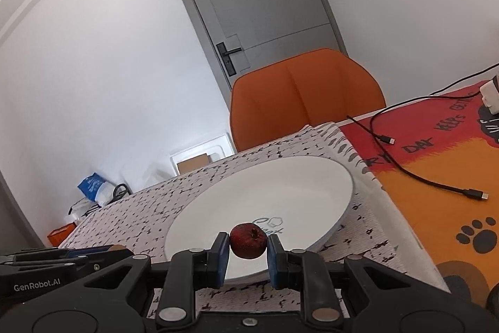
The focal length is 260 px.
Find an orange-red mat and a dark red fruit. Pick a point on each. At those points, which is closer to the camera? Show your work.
Orange-red mat: at (452, 169), depth ≈ 23.8 cm
Dark red fruit: at (248, 240), depth ≈ 12.5 cm
Compare the depths: 12.5 < 23.8
Closer to the camera: dark red fruit
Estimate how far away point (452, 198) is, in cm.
20.3
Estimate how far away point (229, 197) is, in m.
0.338
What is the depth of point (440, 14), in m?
0.522
